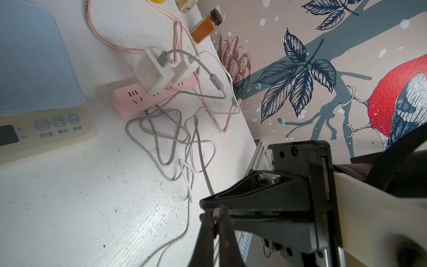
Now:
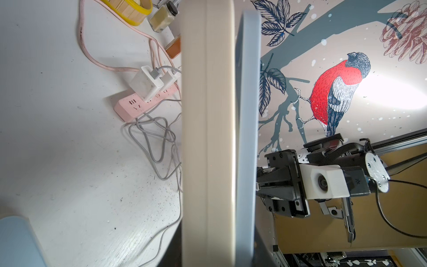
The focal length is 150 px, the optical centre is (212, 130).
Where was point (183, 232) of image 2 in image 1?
moved
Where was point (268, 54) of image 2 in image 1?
[317, 40]
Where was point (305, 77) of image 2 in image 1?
[366, 72]
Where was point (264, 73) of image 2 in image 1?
[307, 65]
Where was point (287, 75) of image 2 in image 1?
[340, 68]
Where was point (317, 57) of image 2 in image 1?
[389, 46]
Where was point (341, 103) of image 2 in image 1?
[418, 110]
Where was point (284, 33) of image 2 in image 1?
[344, 11]
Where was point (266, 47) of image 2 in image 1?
[316, 32]
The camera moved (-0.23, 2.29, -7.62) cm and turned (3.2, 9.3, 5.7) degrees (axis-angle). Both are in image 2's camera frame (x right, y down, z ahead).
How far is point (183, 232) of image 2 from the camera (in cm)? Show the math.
In image 1: it moved, so can't triangulate
Depth ≈ 5.5 cm
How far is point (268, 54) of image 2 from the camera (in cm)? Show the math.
In image 1: (317, 40)
Lens distortion: small, but non-square pixels can throw off triangulation
Depth ≈ 68.8 cm
